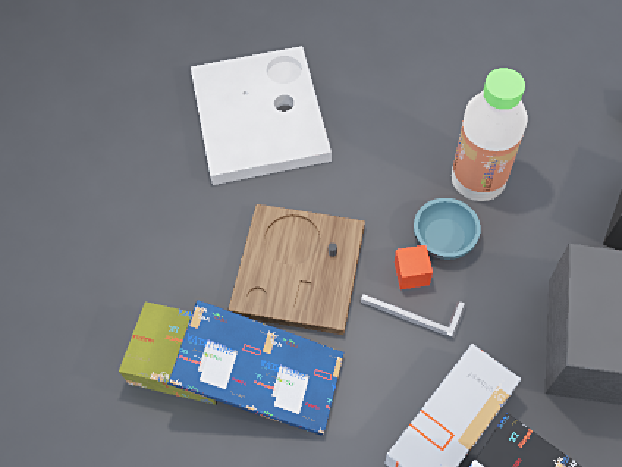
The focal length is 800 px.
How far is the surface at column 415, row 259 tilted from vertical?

about 90 deg

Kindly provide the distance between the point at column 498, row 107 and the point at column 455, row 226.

about 0.130 m

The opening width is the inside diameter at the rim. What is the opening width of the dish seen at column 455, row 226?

about 0.050 m

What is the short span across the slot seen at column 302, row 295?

about 0.010 m

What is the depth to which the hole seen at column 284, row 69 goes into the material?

about 0.009 m

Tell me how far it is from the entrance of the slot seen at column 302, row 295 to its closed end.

about 0.003 m

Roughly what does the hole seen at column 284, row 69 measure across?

about 0.035 m

